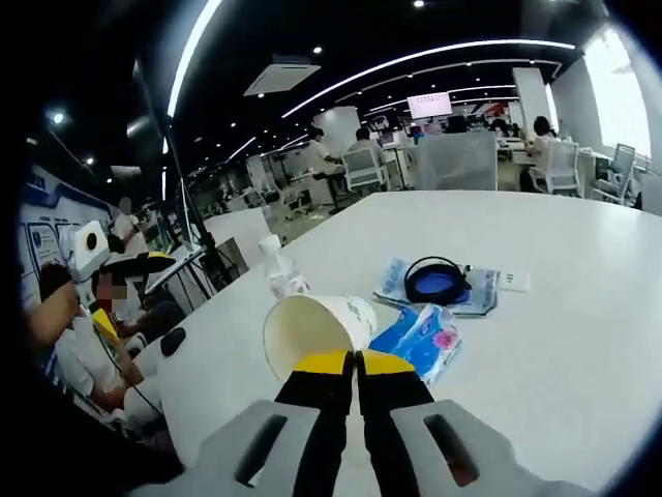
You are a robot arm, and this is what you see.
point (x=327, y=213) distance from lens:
404.0 cm.
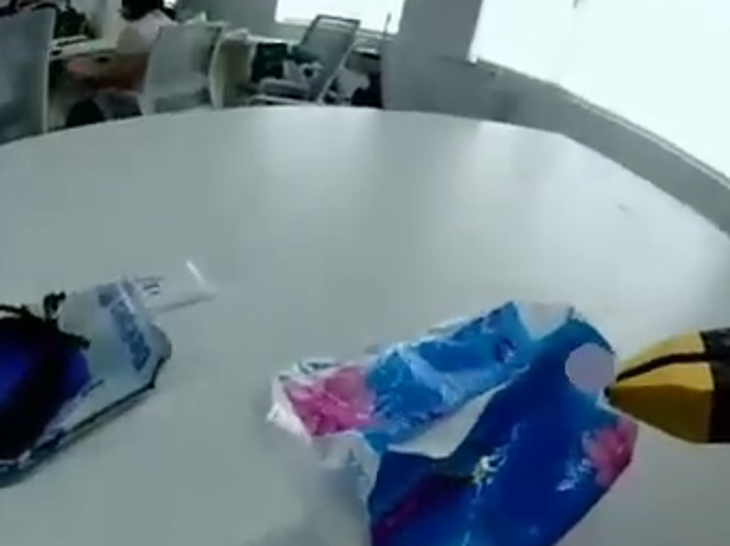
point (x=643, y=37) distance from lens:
152.6 cm.
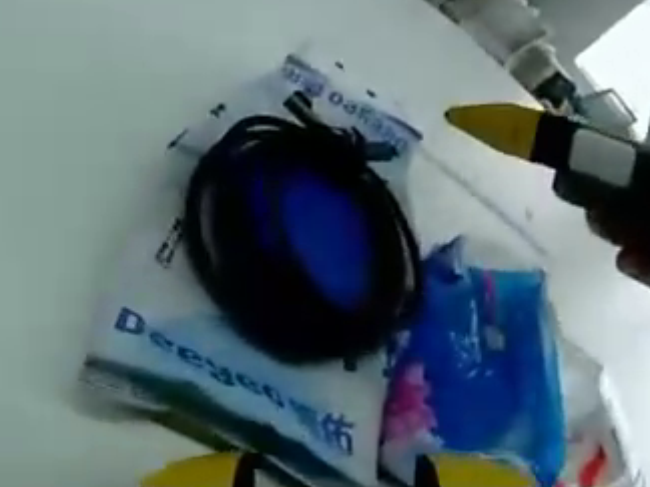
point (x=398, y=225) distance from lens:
24.8 cm.
